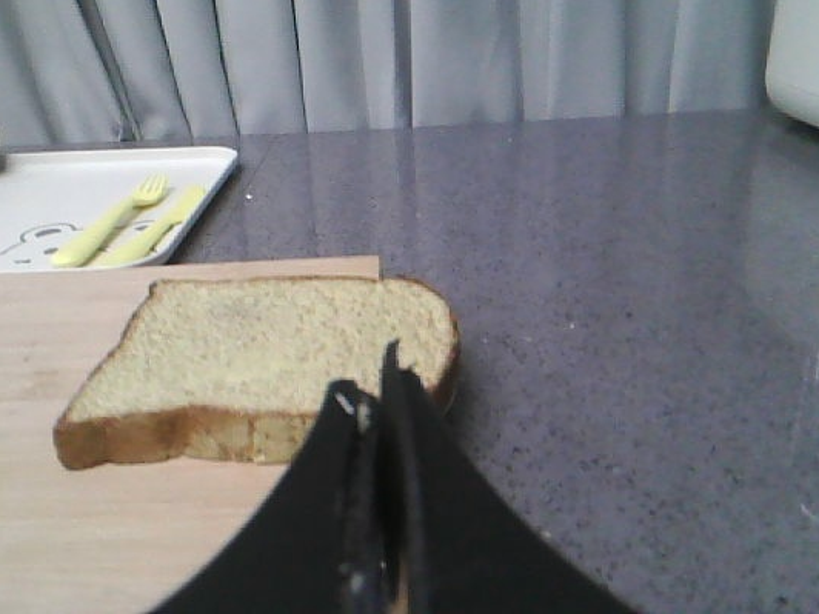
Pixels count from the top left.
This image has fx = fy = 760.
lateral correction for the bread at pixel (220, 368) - 5.8 cm left
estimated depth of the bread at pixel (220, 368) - 29.1 cm
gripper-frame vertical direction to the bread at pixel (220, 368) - down
